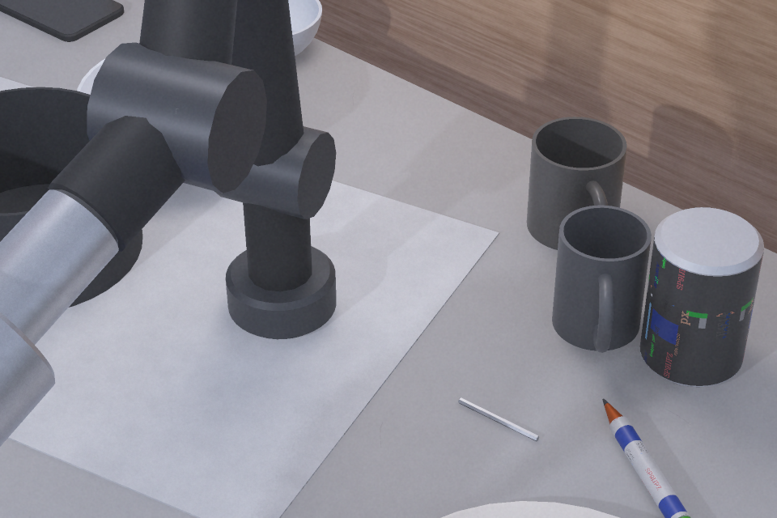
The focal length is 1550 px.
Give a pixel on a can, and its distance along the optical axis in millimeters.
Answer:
(700, 296), 1044 millimeters

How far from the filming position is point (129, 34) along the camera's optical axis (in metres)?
1.485

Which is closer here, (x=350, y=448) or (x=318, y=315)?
(x=350, y=448)

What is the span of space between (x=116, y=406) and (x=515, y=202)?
379 millimetres

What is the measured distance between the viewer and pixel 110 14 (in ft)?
4.917

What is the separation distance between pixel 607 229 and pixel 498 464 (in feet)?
0.674

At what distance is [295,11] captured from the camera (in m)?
1.473

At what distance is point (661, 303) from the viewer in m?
1.069

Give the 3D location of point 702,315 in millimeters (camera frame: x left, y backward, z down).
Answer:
(-213, -1054, 38)

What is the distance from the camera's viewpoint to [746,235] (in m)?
1.059

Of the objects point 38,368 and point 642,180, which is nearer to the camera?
point 38,368

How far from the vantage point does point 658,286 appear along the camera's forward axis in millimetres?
1066

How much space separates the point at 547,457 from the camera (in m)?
1.048

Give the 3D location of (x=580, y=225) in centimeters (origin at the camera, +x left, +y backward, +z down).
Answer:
(-14.0, -113.3, -2.5)

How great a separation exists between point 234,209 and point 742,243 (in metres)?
0.424

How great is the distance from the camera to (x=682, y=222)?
1069 millimetres

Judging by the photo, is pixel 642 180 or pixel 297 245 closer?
pixel 297 245

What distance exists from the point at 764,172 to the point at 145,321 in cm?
54.0
